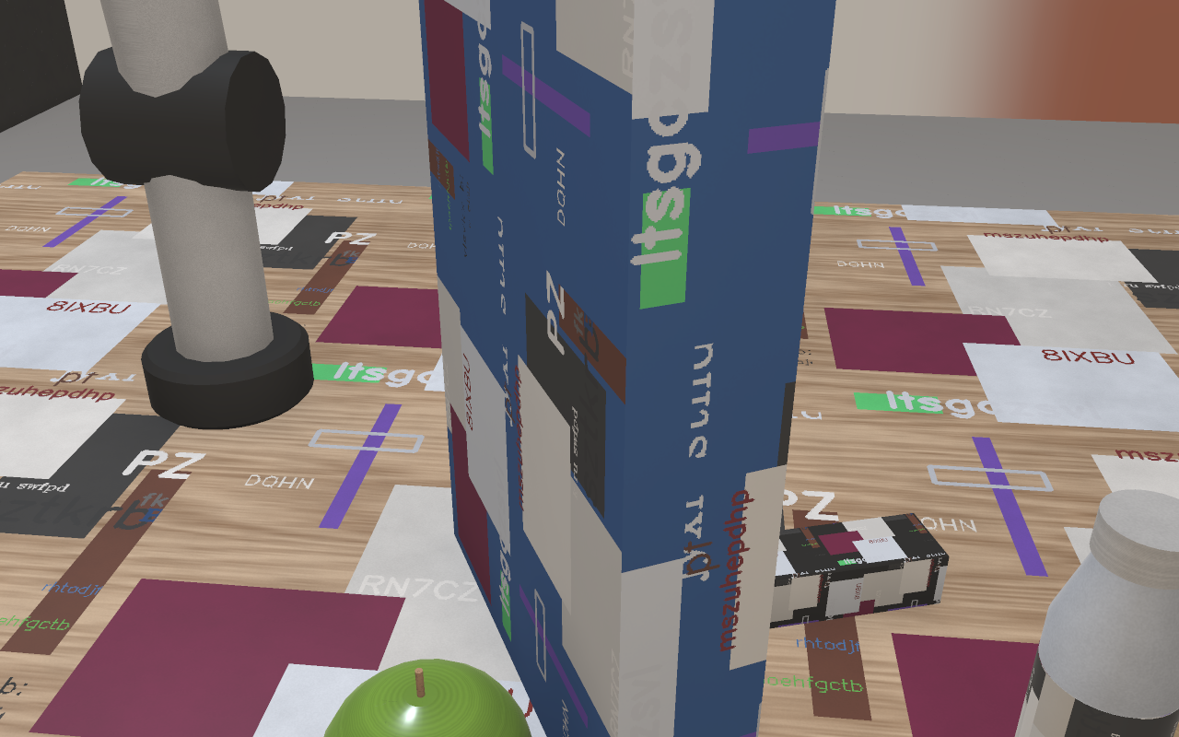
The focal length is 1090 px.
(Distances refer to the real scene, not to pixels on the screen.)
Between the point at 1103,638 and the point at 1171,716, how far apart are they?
3.4 cm

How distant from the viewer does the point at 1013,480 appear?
570 millimetres

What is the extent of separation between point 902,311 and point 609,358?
52.5 centimetres

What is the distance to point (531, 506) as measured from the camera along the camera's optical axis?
1.233 ft

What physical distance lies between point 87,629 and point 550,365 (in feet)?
0.888

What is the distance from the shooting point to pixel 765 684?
439mm

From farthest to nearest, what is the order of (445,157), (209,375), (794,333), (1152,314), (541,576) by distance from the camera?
1. (1152,314)
2. (209,375)
3. (445,157)
4. (541,576)
5. (794,333)

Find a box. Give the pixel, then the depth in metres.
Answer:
(856, 569), 0.462 metres

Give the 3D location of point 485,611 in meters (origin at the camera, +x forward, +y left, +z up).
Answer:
(0.477, 0.046, -0.107)

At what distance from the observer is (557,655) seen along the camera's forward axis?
0.377m

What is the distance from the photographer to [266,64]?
0.573 meters

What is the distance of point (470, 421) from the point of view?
1.469 feet

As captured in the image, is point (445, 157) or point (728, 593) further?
point (445, 157)

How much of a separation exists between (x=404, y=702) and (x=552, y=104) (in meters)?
0.189

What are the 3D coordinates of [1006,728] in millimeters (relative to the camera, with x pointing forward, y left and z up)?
(419, -161, -139)

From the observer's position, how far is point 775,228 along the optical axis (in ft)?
0.868

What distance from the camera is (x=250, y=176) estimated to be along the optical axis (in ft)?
1.853

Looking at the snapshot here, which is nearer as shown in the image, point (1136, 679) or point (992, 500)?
point (1136, 679)
